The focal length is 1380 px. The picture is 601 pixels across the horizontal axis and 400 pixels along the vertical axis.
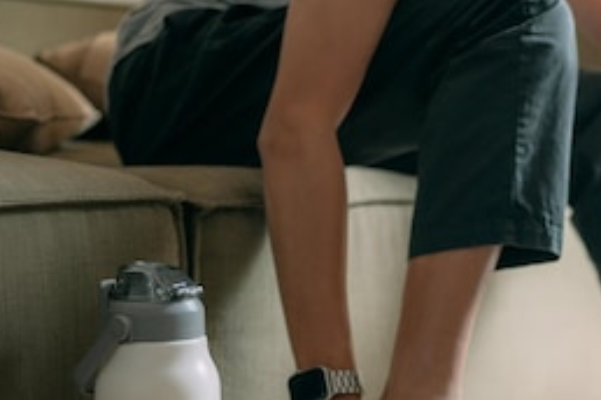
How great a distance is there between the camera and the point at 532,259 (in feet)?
3.94

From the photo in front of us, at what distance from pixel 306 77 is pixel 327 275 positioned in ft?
0.56

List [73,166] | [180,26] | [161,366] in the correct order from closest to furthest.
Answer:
[161,366] < [73,166] < [180,26]

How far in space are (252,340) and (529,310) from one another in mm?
479

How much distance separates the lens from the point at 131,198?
1.22 m

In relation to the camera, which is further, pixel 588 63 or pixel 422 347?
pixel 588 63

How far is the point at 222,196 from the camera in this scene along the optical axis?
50.8 inches

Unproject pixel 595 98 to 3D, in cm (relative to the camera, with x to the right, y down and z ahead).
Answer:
(32, -11, 149)

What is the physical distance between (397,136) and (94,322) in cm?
38

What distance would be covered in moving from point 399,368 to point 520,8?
35 cm

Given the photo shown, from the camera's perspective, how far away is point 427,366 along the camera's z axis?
3.75ft

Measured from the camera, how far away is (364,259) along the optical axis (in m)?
1.44

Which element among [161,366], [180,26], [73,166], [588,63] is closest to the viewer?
[161,366]

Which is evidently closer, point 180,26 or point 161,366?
point 161,366

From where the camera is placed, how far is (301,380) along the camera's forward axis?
1.11 meters

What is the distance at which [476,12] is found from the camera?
1.25 meters

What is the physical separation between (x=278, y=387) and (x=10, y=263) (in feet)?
1.04

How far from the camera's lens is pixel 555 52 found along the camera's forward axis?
3.99 feet

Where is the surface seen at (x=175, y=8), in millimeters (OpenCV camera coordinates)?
(-131, -205, 1515)

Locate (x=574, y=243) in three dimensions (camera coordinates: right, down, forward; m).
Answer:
(0.35, 0.05, 1.74)

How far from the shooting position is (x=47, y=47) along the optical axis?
6.73ft

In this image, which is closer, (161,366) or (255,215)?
(161,366)

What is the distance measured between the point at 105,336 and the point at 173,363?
6 centimetres
